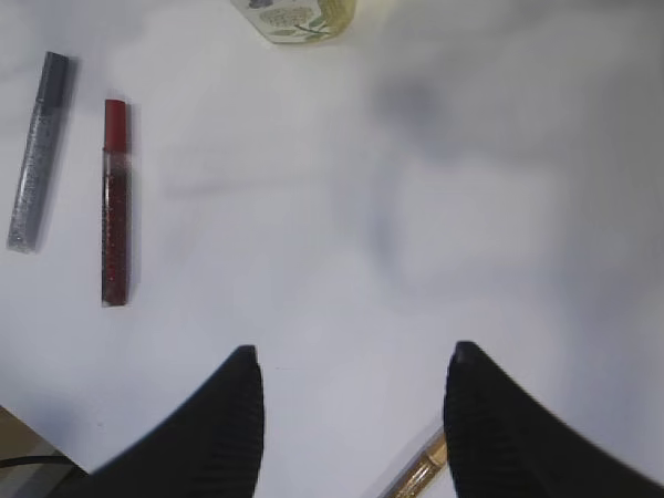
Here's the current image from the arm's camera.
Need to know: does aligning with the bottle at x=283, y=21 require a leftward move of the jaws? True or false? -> true
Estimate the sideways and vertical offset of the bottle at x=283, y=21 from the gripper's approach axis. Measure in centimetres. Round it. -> left 3 cm, up 6 cm
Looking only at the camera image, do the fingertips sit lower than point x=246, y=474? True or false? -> false
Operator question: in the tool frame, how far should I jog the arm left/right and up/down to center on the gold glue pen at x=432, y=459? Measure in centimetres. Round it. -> right 5 cm, down 17 cm
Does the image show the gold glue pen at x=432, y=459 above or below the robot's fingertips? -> below
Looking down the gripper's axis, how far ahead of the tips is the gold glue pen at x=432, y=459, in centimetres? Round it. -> 14 cm
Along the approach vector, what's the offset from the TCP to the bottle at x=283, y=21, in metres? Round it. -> 0.21 m
